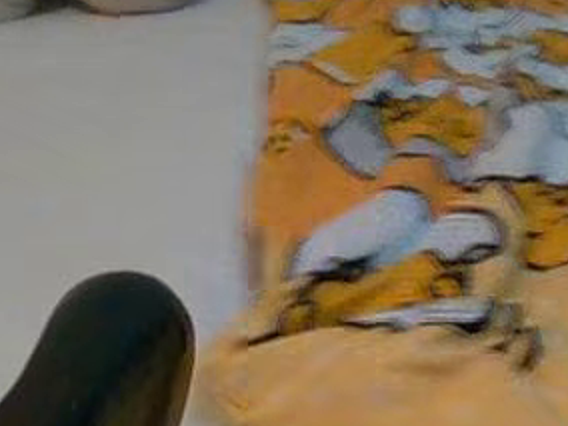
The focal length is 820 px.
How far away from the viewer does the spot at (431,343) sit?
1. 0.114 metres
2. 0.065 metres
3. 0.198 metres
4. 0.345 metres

4

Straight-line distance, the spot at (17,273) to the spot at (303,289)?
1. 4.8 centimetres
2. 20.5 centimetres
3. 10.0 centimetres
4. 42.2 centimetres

2

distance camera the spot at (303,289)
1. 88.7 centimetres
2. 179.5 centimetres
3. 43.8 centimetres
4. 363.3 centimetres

3

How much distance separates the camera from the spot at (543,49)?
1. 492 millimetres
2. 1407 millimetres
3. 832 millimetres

3

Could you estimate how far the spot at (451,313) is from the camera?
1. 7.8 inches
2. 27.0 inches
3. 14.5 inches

3

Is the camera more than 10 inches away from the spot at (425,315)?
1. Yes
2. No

1

